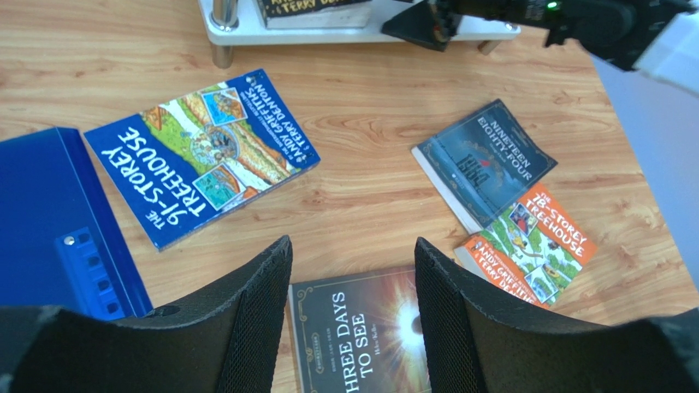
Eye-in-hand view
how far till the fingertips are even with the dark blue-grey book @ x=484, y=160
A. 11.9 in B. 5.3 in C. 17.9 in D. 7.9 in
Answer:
A.
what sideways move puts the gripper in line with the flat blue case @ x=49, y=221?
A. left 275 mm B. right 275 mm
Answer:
A.
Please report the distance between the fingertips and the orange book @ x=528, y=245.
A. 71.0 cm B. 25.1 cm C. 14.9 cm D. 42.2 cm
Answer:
D.
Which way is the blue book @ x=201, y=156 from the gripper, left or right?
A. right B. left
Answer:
B.
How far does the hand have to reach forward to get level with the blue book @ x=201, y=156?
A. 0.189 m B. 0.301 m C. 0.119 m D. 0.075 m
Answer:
A.
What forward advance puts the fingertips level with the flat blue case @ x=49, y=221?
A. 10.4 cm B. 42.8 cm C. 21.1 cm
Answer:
A.
